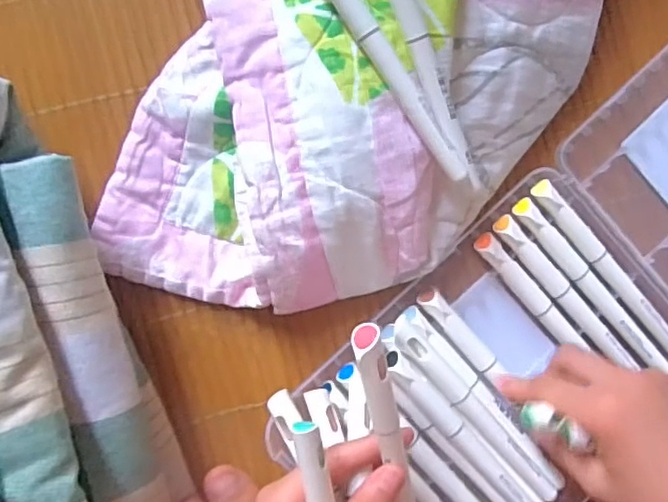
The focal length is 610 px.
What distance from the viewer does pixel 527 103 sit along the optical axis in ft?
1.016

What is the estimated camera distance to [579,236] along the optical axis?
326 millimetres

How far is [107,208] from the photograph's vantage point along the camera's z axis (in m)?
0.331

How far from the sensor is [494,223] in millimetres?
328

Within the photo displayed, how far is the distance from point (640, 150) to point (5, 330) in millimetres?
331

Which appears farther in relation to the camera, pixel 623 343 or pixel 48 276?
pixel 623 343

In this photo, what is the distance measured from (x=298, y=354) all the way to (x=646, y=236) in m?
0.213

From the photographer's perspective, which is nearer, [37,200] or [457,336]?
[37,200]

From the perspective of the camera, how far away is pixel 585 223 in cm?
32.7

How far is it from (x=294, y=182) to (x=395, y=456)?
13.4 cm

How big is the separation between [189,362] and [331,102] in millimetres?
163

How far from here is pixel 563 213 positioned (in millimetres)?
321

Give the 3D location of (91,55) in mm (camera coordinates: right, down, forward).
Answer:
(-125, -103, 338)

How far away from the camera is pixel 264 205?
0.292 m

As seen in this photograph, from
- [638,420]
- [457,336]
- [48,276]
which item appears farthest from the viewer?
[457,336]

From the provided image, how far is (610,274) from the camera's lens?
1.075 ft

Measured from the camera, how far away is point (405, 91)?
0.277m

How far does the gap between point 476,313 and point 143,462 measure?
18.4 centimetres

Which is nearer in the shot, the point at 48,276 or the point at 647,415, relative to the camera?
the point at 647,415

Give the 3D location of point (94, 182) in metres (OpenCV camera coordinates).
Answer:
(-0.124, -0.037, 0.341)

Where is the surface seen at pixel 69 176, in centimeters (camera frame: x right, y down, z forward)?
(-11.4, -3.3, 28.6)

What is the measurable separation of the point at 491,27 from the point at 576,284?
14.7 cm

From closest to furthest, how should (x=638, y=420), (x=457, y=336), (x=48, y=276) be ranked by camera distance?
(x=638, y=420) → (x=48, y=276) → (x=457, y=336)
